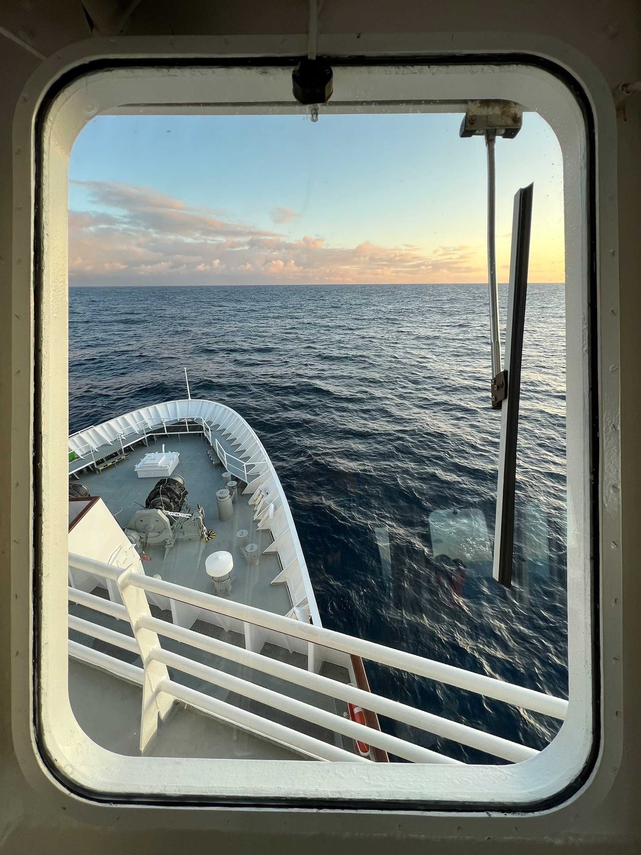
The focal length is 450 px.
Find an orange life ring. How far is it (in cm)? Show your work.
Position in the image: (359, 720)
Endpoints: (353, 704), (364, 756)
Span in pixels = sqrt((364 - 353)^2 + (756 - 704)^2) = 53 px
Real span ≈ 48.7 cm
Distance = focal length * real span / span in pixels = 450 * 48.7 / 53 = 413.5 cm
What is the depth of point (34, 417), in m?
1.508
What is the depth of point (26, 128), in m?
1.408
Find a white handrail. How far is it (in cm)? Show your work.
Position in the image: (298, 680)
Endpoints: (69, 597), (534, 755)
Span in pixels = sqrt((534 - 69)^2 + (755 - 597)^2) = 491 px
Real span ≈ 213.0 cm
Distance = focal length * real span / span in pixels = 450 * 213.0 / 491 = 195.2 cm
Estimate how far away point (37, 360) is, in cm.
150.7
